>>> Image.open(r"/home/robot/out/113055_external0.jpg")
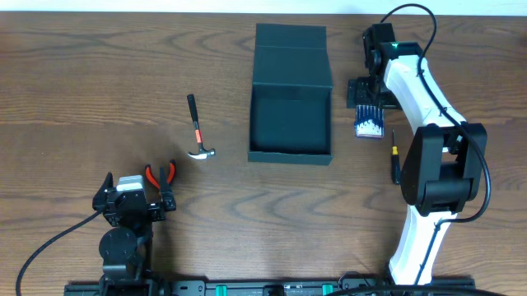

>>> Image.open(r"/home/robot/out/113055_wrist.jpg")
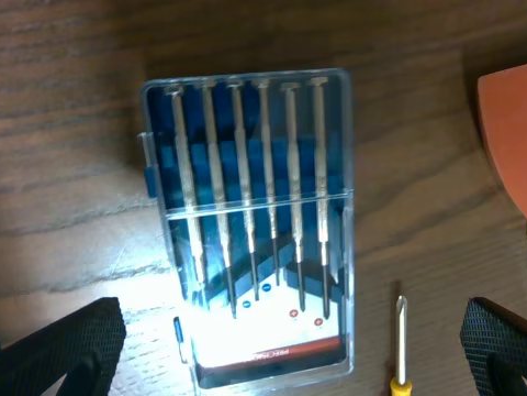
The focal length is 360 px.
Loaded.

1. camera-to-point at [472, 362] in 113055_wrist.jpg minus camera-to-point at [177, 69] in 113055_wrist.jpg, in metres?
-0.042 m
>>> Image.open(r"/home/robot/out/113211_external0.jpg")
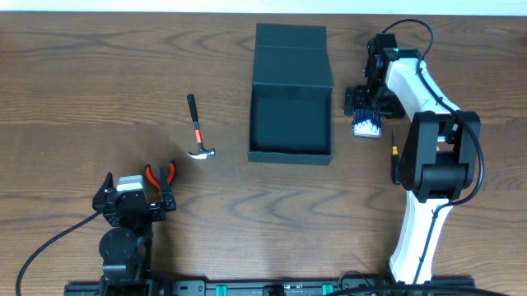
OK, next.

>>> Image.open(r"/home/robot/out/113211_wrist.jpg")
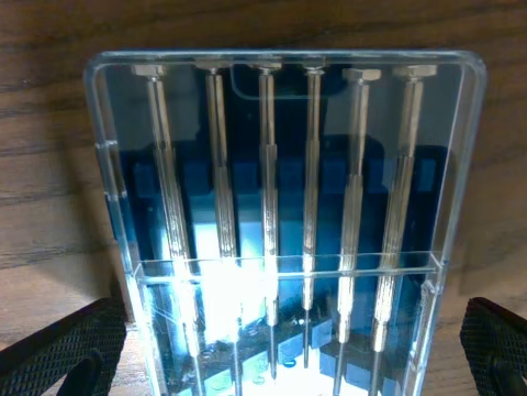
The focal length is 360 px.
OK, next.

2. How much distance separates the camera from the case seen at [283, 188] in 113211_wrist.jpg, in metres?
0.084 m
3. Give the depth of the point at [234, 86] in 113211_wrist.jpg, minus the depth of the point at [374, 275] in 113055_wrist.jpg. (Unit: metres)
-0.088 m
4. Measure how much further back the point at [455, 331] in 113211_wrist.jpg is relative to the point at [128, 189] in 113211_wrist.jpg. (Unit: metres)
0.023 m
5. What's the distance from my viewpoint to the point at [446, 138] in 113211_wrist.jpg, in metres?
0.081 m
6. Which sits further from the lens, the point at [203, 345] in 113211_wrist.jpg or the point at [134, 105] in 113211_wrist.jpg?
the point at [203, 345] in 113211_wrist.jpg
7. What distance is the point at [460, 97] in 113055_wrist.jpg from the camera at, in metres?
0.143 m
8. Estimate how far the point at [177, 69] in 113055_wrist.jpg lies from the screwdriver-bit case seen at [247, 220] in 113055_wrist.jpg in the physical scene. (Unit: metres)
0.061 m
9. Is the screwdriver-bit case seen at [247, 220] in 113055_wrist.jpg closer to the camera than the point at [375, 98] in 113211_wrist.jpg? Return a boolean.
false
